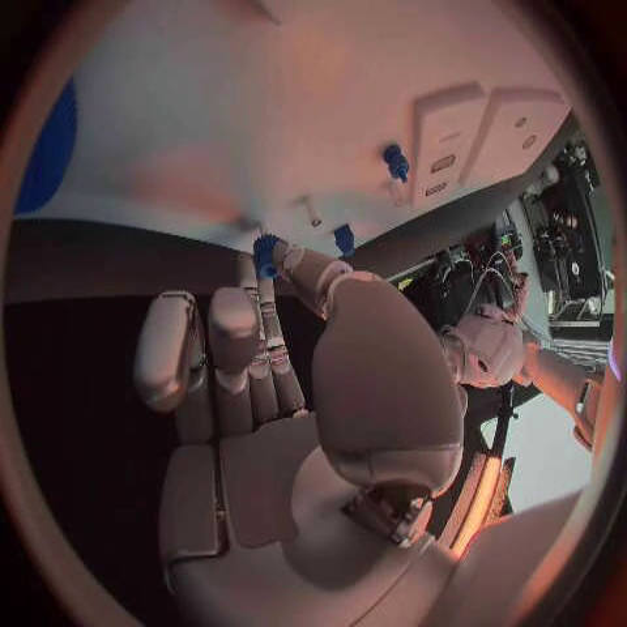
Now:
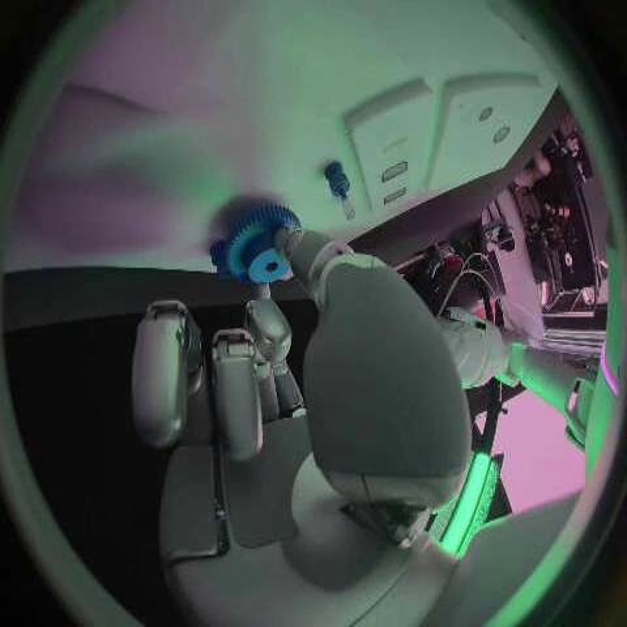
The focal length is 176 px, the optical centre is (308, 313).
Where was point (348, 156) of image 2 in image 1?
[409, 141]
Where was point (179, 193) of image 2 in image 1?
[240, 141]
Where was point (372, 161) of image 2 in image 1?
[428, 150]
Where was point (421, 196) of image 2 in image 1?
[455, 193]
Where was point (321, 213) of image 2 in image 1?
[368, 199]
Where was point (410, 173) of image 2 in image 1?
[454, 167]
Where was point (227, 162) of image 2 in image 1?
[303, 116]
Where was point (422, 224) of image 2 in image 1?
[447, 223]
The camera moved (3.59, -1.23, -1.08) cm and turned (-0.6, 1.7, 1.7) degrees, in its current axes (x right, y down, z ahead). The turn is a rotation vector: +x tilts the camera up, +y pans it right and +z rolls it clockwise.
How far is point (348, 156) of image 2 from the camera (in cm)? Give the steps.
In image 1: (409, 141)
Lens distortion: too large to triangulate
Estimated depth ≈ 9.9 cm
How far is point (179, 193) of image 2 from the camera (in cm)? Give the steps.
In image 1: (240, 141)
Lens distortion: too large to triangulate
Estimated depth ≈ 7.5 cm
